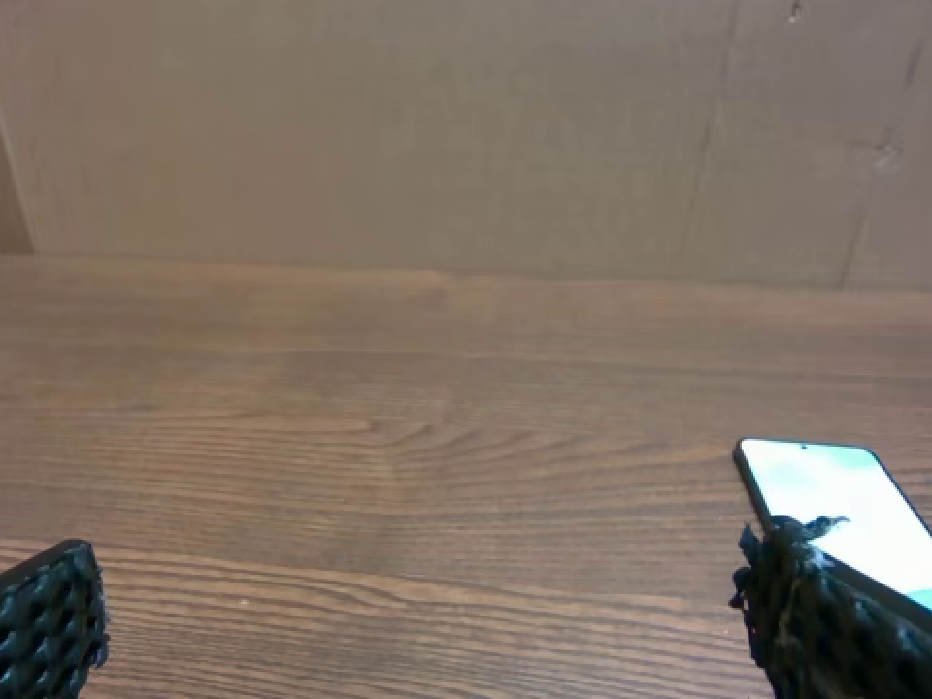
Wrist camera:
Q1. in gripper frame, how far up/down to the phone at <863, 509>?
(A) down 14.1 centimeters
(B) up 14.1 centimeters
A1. (A) down 14.1 centimeters

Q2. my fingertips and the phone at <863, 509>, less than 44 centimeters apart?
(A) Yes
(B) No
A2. (A) Yes

